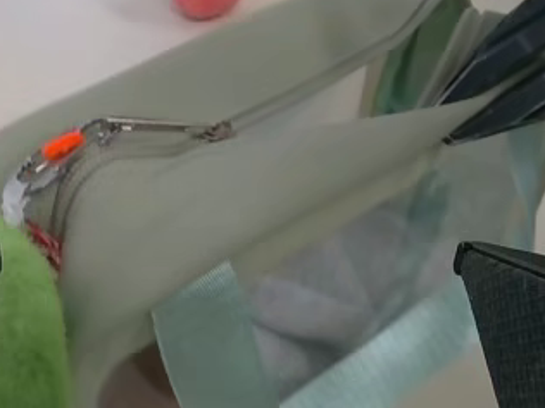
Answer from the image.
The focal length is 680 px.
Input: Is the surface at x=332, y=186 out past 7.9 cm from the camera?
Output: yes
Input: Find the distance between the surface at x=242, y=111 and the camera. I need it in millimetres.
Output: 213 mm
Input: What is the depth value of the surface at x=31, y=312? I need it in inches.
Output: 5.1 in
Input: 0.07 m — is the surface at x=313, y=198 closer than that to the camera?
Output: no
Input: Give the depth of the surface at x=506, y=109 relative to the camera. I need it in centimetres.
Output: 21.2 cm
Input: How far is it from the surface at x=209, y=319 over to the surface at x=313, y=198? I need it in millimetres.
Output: 42 mm
